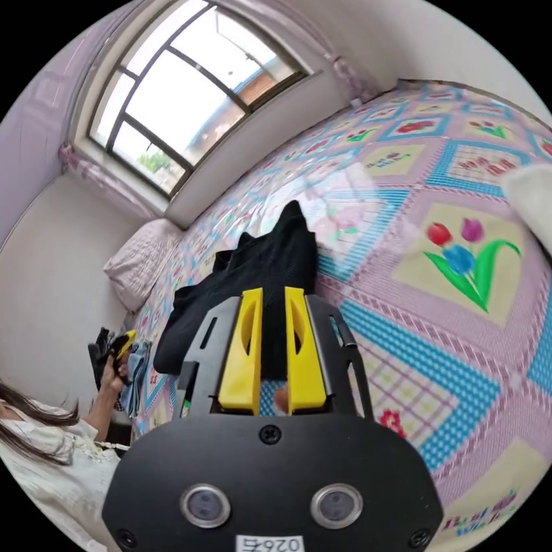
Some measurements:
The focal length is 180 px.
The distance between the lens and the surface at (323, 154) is 79.3 cm.
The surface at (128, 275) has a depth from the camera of 175.1 cm.
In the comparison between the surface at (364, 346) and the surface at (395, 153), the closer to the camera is the surface at (364, 346).
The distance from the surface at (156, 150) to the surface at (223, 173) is 104.0 cm.
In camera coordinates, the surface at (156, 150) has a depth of 174.7 cm.
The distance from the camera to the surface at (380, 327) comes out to 24.6 cm.
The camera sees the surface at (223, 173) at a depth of 182.9 cm.
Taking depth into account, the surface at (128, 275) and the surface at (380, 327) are 241.1 cm apart.
